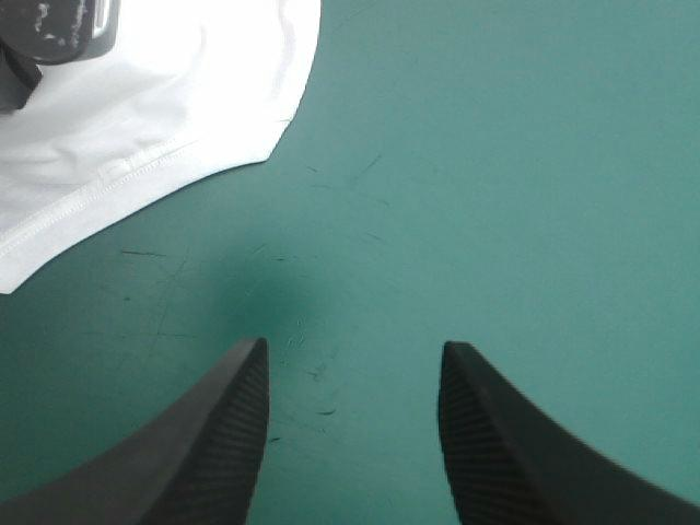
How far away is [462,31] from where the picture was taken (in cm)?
34.1

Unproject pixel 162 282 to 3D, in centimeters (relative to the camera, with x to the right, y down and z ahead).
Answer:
(-10.3, 2.5, 30.0)

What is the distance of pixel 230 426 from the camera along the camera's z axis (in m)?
0.089

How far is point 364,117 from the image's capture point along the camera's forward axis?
326mm

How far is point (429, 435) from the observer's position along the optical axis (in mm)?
323

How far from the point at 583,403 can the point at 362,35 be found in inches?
10.49

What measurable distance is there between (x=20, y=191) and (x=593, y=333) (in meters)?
0.341

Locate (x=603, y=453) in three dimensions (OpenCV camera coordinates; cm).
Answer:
(16.0, 13.6, 34.4)

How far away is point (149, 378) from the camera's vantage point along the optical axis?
0.972ft

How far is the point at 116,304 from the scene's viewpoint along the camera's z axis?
29.5 centimetres

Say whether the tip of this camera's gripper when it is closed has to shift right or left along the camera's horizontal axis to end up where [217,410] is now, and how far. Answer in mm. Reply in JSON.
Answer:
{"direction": "left", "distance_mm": 22}

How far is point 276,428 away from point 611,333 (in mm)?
219

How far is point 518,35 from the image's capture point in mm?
348

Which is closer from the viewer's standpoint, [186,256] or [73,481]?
[73,481]

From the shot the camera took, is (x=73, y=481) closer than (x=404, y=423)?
Yes

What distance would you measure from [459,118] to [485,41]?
0.053 meters

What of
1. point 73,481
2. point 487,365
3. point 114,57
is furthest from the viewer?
point 114,57

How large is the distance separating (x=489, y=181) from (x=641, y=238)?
11.1 cm

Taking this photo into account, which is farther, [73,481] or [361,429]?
[361,429]

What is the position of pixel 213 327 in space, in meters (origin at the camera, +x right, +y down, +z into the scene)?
(-0.076, 0.051, 0.304)

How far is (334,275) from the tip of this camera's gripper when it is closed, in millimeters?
196

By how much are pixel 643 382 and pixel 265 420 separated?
31.9 centimetres

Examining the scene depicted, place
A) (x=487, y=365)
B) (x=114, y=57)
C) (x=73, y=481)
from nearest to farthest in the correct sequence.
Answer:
(x=73, y=481), (x=487, y=365), (x=114, y=57)

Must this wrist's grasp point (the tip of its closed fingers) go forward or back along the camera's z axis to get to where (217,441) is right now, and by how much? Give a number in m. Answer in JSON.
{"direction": "back", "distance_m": 0.040}

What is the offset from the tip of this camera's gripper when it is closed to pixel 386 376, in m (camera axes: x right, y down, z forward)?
(0.021, 0.051, 0.198)

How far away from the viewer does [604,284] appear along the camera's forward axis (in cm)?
35.0

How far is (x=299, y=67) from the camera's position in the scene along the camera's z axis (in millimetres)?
314
